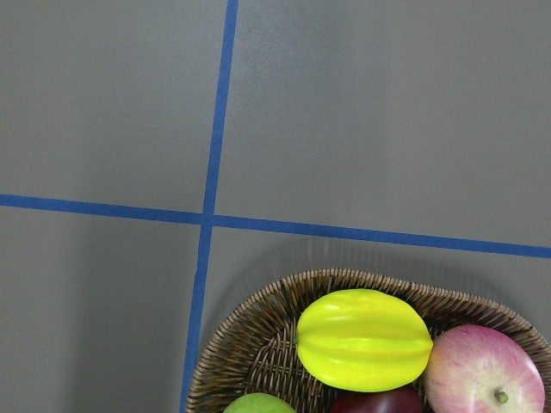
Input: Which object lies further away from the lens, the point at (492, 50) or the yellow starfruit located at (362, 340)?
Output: The point at (492, 50), by depth.
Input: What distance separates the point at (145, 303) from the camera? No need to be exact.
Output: It's about 340mm away.
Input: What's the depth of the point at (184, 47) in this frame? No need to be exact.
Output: 362mm from the camera.
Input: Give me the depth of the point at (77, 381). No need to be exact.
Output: Looks like 330mm.
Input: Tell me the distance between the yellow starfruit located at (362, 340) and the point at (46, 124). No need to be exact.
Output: Close to 318mm.
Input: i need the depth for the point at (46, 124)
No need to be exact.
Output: 347mm, roughly.
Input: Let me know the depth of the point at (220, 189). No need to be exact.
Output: It's about 353mm away.
